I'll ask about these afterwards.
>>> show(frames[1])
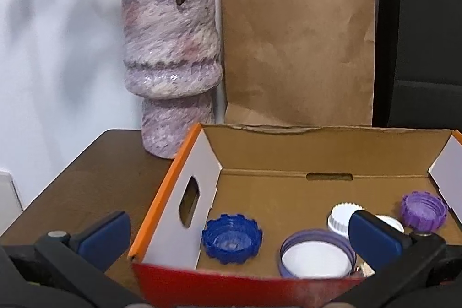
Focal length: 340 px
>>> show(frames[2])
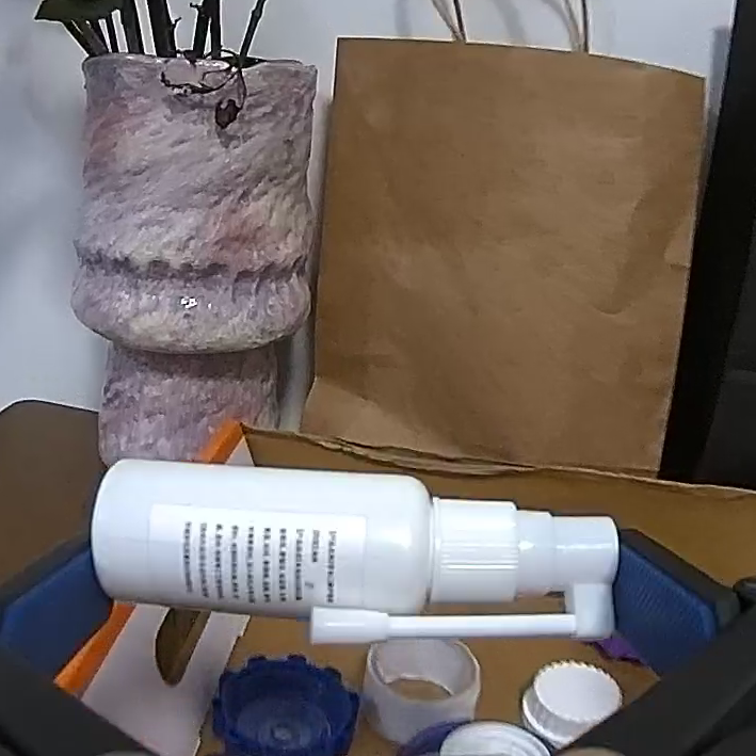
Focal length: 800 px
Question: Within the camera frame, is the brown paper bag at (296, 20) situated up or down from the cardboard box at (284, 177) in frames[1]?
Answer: up

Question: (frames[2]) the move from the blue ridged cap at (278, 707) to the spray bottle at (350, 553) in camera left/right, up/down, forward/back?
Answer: right 1.1 inches, up 3.9 inches, back 5.7 inches

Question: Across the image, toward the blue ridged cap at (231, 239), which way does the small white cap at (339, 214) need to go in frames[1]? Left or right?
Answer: left

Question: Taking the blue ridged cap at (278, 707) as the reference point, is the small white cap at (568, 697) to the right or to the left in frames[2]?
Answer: right

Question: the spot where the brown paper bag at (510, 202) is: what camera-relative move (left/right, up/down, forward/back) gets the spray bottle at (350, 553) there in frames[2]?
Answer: right 3.1 inches, up 4.3 inches, forward 10.9 inches

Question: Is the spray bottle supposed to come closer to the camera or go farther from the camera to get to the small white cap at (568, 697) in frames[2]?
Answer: farther

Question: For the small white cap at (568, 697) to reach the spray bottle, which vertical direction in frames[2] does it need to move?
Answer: up

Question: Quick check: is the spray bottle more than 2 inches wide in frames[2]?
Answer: no

